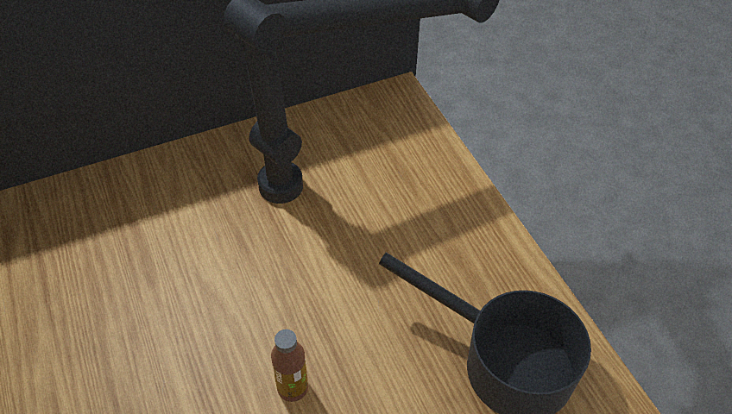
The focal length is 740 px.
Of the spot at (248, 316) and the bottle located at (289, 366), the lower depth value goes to the bottle located at (289, 366).
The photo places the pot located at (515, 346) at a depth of 117 centimeters.
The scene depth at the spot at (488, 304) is 111 centimeters.
